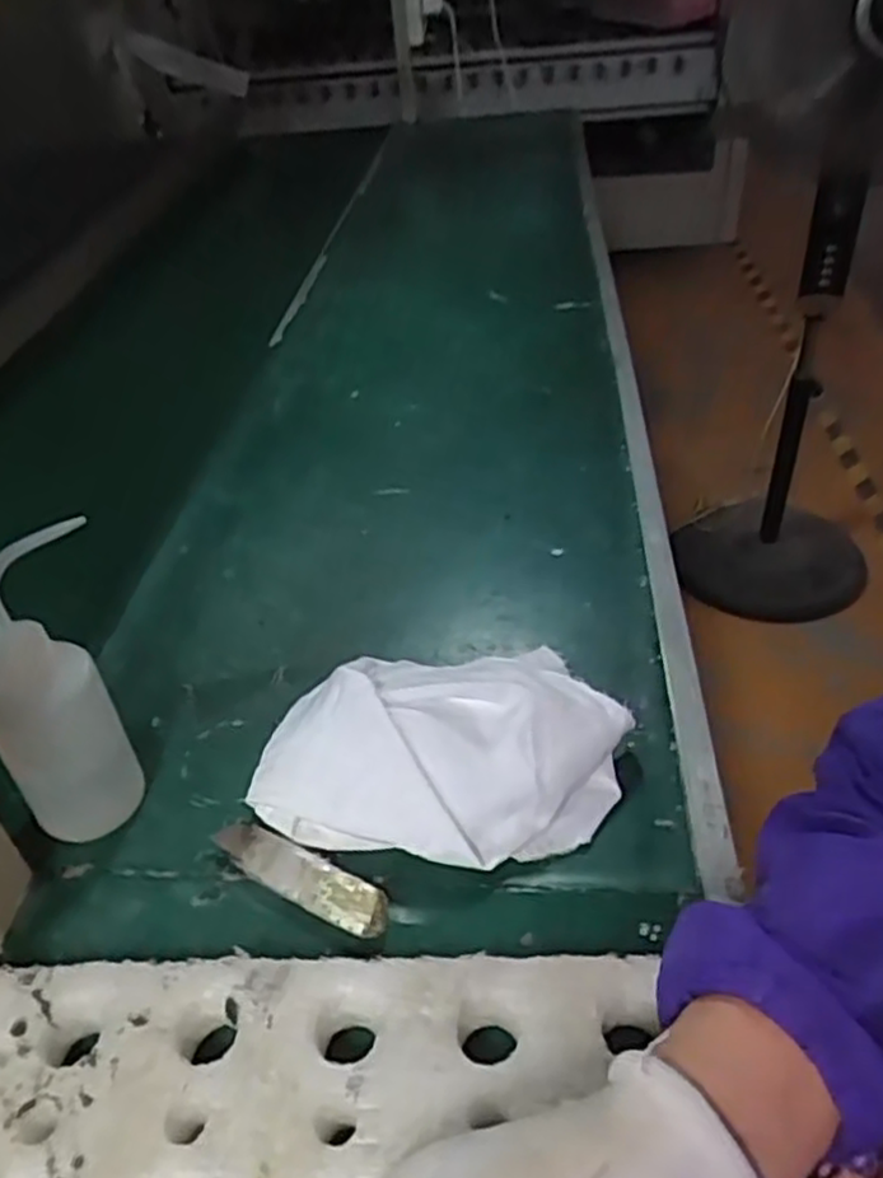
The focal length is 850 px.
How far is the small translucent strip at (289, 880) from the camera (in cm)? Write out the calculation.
Opposite edges: (217, 833), (386, 927)
True size ≈ 10.4 cm
Apparent size = √((386 − 217)² + (927 − 833)²) = 193 px
Distance = focal length × true size / apparent size = 850 × 10.4 / 193 = 45.8 cm
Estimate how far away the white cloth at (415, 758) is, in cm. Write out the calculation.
Opposite edges: (244, 799), (616, 777)
True size ≈ 21.7 cm
Apparent size = √((616 − 244)² + (799 − 777)²) = 373 px
Distance = focal length × true size / apparent size = 850 × 21.7 / 373 = 49.5 cm
